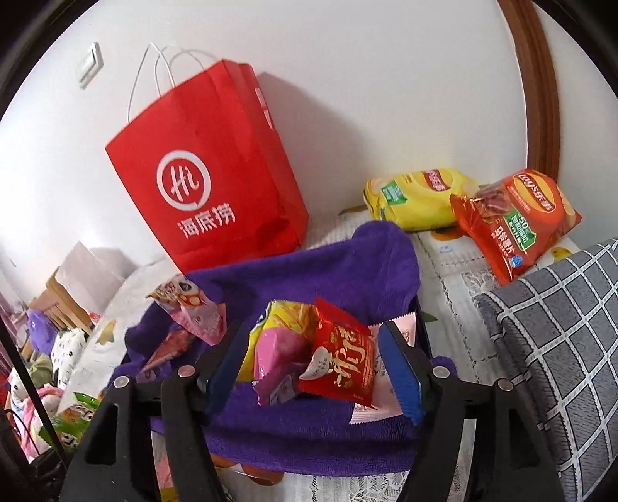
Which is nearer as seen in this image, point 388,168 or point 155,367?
point 155,367

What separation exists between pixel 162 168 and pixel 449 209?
0.368 meters

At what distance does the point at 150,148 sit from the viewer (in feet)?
0.736

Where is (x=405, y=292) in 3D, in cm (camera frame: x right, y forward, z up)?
(7.0, 17.1, -2.3)

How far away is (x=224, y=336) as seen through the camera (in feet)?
0.314

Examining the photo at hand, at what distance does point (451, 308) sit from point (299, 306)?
0.136 metres

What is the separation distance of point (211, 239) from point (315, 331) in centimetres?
22.6

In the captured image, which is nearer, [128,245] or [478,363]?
[478,363]

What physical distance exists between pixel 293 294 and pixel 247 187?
0.136 metres

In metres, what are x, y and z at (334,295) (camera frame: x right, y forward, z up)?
(0.021, 0.237, -0.032)

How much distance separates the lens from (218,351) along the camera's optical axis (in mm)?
86

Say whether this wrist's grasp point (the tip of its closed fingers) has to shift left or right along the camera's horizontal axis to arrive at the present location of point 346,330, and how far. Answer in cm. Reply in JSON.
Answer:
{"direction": "right", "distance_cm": 2.0}

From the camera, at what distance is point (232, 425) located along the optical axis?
0.155 m

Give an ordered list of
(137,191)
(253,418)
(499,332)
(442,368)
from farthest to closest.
(137,191) → (253,418) → (499,332) → (442,368)

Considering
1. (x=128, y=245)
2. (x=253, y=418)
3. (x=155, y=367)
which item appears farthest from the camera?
(x=128, y=245)

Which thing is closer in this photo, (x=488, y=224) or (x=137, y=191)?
(x=488, y=224)

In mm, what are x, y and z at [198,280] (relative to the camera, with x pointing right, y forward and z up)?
(-158, 298, -24)

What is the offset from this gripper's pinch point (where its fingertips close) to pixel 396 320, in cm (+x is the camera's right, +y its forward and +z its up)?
(5.8, 3.1, -0.4)

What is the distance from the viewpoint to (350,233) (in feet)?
1.098

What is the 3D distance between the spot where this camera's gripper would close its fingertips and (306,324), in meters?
0.031

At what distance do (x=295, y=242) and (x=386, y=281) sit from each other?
15.7 centimetres

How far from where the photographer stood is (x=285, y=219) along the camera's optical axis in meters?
0.297

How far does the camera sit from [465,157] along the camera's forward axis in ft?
1.056

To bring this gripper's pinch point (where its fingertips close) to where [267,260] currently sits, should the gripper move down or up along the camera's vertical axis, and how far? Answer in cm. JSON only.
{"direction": "up", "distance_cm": 3.9}

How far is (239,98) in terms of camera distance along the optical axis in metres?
0.201

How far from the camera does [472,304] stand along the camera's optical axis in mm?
180

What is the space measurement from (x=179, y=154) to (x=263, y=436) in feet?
0.998
